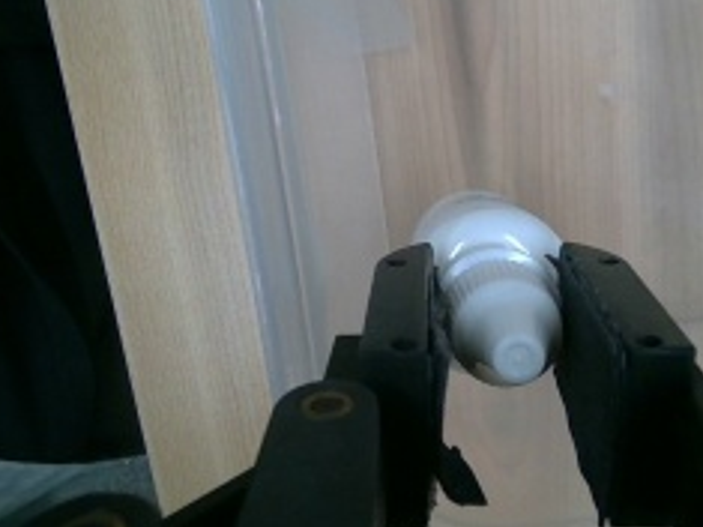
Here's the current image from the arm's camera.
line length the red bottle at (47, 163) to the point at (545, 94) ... Red bottle not found.
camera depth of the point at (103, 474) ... 36 centimeters.
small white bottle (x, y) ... (489, 297)
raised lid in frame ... No.
